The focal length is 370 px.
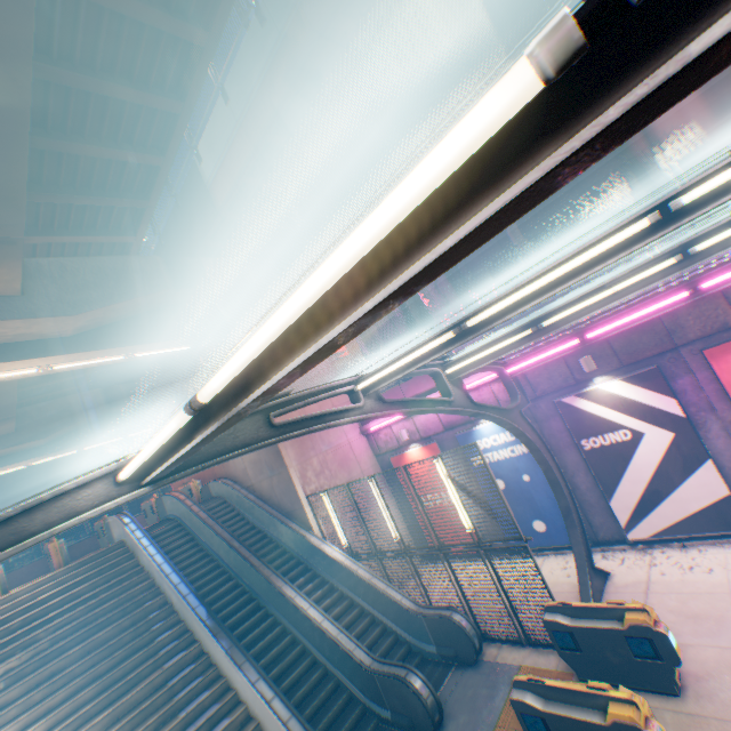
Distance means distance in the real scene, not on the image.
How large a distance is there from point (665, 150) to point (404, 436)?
2585 centimetres

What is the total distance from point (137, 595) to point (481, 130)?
47.6 ft

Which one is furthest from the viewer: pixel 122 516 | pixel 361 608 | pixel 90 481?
pixel 122 516

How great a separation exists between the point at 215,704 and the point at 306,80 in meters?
15.9

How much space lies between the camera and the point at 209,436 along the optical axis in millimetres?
2674

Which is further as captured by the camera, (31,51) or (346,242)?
(31,51)

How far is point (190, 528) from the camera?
46.1 ft

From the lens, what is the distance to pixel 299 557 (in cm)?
1295

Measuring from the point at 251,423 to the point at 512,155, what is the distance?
456cm

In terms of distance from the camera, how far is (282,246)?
54.6 feet

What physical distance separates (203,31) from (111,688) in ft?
49.4

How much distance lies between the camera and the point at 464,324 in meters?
4.81

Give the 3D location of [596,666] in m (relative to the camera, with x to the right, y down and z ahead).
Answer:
(4.40, 5.73, 6.96)

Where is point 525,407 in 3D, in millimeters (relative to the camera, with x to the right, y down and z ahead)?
(4627, 1202, 10539)

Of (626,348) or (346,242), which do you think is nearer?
(346,242)

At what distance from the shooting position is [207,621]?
9.45 meters

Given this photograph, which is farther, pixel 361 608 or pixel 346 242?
pixel 361 608

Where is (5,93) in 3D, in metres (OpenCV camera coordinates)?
(-6.07, -4.59, 6.16)

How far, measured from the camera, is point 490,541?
873 cm

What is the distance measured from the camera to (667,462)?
30.8 ft

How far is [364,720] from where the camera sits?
8469 mm

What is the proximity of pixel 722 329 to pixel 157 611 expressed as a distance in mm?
16199

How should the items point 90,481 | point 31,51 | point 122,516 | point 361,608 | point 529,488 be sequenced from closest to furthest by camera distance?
point 90,481, point 31,51, point 361,608, point 529,488, point 122,516
